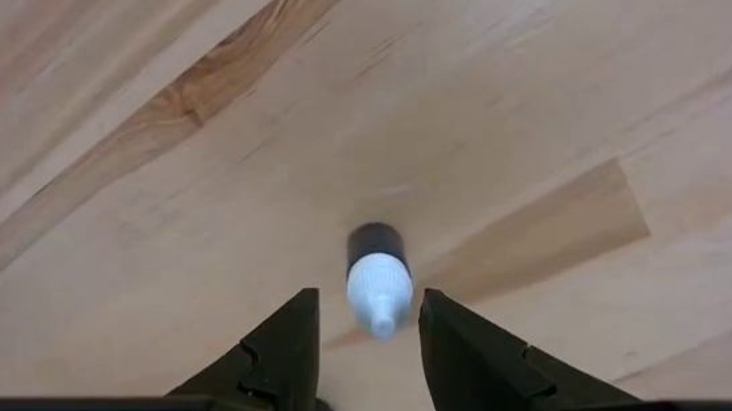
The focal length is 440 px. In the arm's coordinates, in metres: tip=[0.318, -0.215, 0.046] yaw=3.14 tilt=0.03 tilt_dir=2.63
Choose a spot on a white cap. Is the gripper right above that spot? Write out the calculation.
White cap: at (376, 272)
Where the gripper would land: (376, 312)
Error right in the image ≈ 0.001 m
Error up in the image ≈ 0.006 m
Image right, in the arm's axes = (cos(yaw), sin(yaw)) = (cos(3.14), sin(3.14)) = (-1.000, 0.002)
Image up, in the arm's axes = (-sin(yaw), cos(yaw)) = (-0.002, -1.000)
Move = error right × image right + error up × image up = 0.001 × (-1.000, 0.002) + 0.006 × (-0.002, -1.000) = (-0.001, -0.006) m
Target = tip + move = (0.318, -0.215) + (-0.001, -0.006) = (0.317, -0.221) m
Length of the move = √((-0.001)² + (-0.006)²) = 0.006 m
Lined up (within 0.02 m)? 0.006 < 0.02, so yes
